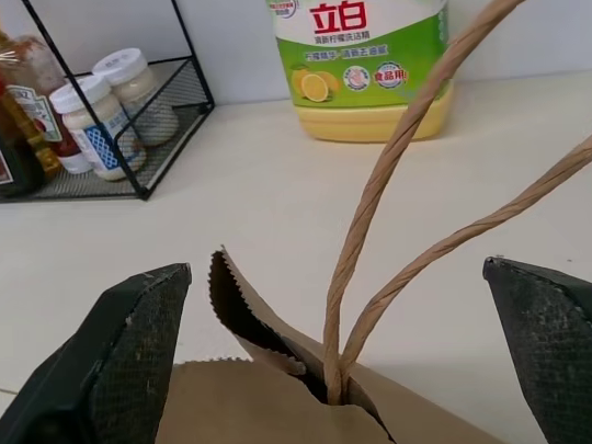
**Which one is more distant from the lens: the spot at (76, 105) or the spot at (276, 4)?**
spot at (76, 105)

**Report the depth value at the spot at (395, 77). (Unit: inches) Number only.**
14.7

**The spot at (161, 94) and the spot at (395, 77): distance, in inches? Number only.**
10.6

**Out of the spot at (92, 78) and the spot at (423, 41), which one is the farther away?**
spot at (92, 78)

**Need depth of the spot at (161, 94) from the camera. (Unit: inches) Number only.**
19.6

**What is the distance between the camera and the spot at (22, 161), in inches? Number only.**
19.4

